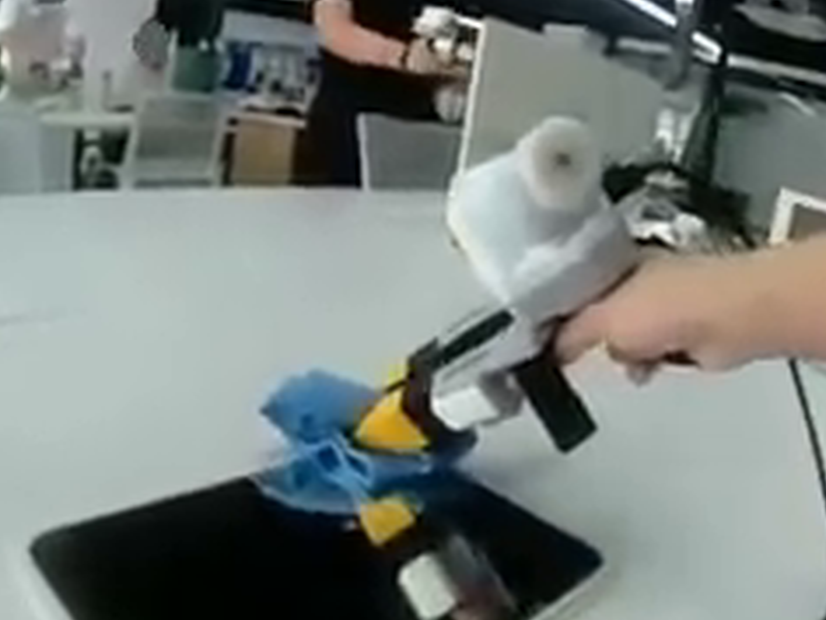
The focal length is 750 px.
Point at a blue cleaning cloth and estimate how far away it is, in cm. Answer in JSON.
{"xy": [327, 474], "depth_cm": 40.4}
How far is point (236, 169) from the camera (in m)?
3.960
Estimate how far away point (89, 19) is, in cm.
483.8
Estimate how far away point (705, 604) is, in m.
0.353
